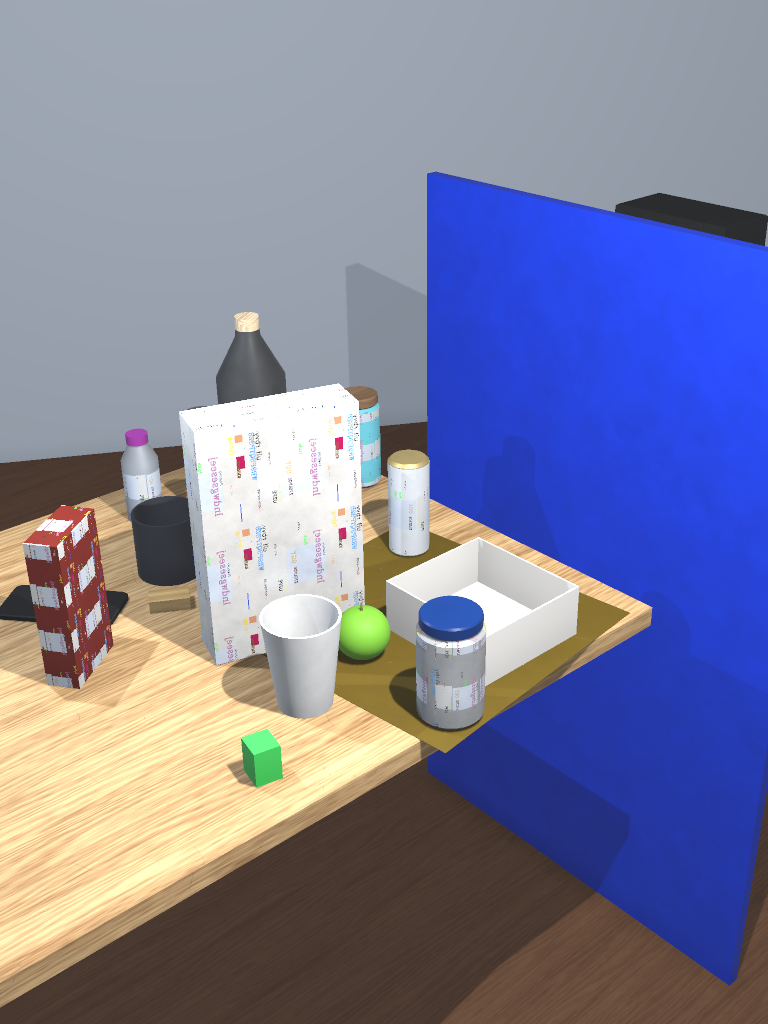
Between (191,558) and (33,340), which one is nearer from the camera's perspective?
(191,558)

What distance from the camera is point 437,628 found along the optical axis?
1.24m

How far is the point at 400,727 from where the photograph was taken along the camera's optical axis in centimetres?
129.7

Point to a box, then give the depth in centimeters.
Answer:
(272,509), 134.5 centimeters

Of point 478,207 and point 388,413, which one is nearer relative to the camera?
point 478,207

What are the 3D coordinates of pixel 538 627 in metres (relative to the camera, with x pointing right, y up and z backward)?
(0.174, -0.130, -1.389)

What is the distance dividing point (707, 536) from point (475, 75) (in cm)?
233.5

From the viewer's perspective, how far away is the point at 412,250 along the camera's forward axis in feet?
12.83

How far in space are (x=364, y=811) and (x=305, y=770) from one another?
1.28m

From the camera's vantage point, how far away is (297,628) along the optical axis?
133.7 centimetres

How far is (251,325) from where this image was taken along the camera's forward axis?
1.52 meters

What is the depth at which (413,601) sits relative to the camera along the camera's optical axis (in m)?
1.41

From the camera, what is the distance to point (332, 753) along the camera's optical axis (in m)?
1.26

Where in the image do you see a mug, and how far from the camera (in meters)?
(163,544), 1.533 meters

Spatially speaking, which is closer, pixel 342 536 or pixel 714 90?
pixel 342 536

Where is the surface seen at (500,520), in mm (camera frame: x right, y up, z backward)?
(202, -15, -2143)

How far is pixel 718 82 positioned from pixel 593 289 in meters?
2.40

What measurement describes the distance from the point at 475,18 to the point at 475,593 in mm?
2615

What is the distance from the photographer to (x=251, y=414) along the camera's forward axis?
1.30 m
